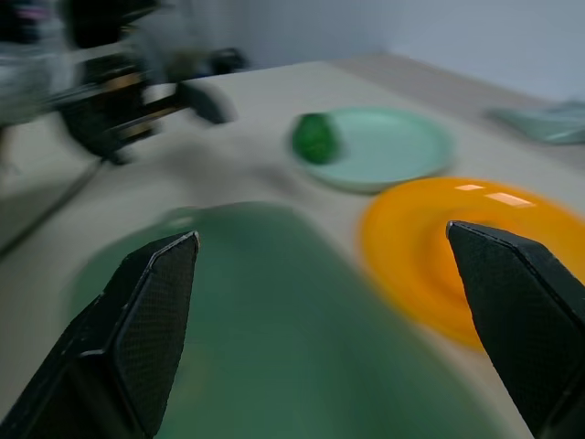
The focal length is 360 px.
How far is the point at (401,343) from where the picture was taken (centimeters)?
23.7cm
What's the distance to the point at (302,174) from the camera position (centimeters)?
42.3cm
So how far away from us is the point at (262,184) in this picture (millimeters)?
406mm
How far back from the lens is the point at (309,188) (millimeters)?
396mm
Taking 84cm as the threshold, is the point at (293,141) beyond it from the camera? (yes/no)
no
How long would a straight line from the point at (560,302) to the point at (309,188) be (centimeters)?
33.8cm
